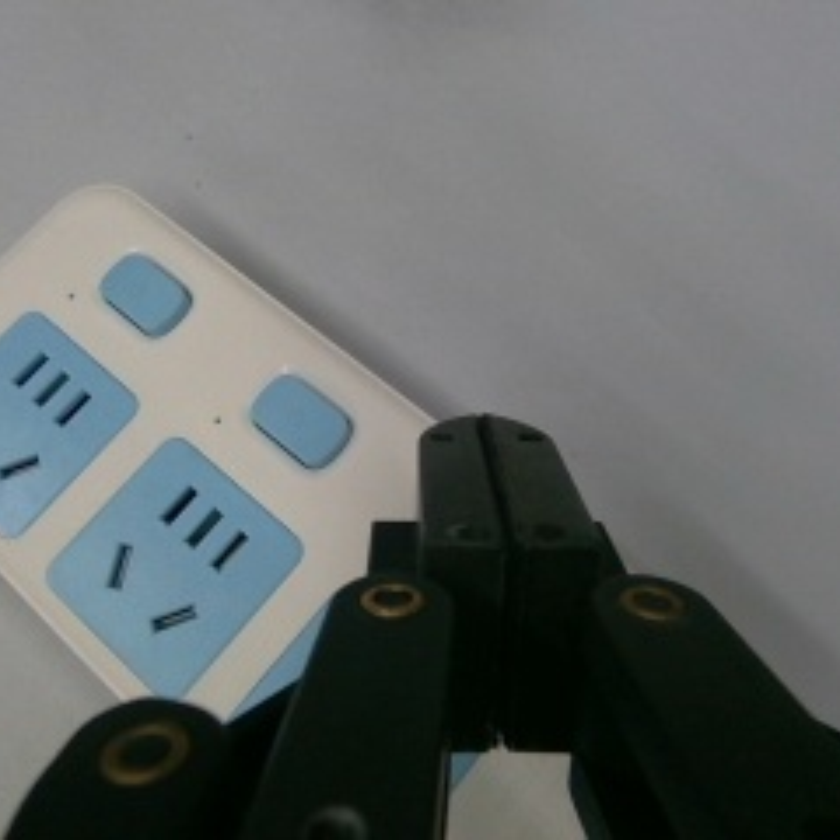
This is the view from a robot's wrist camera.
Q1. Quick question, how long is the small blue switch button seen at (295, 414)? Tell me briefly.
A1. around 1.7 cm

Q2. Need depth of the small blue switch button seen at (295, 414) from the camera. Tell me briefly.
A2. 13.4 cm, roughly.

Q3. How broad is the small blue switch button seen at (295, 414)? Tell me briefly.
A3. 1.2 cm or so.

